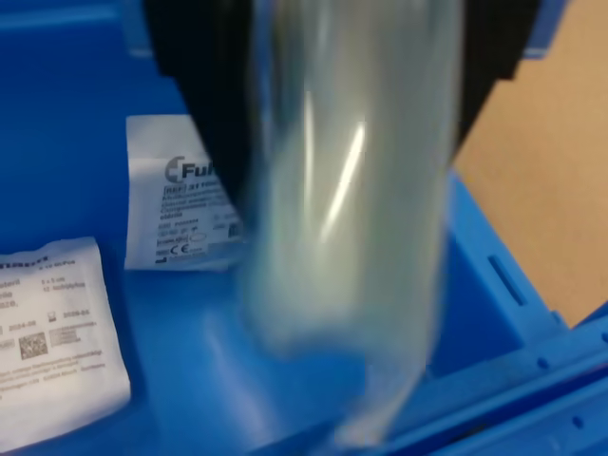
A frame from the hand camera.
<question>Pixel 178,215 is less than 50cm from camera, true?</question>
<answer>Yes</answer>
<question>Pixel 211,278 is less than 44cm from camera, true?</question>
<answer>Yes</answer>
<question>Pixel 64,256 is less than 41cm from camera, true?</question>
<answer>Yes</answer>
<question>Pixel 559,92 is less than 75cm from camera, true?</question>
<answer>Yes</answer>
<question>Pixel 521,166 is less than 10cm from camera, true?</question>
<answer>No</answer>
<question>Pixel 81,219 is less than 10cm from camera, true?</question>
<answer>No</answer>
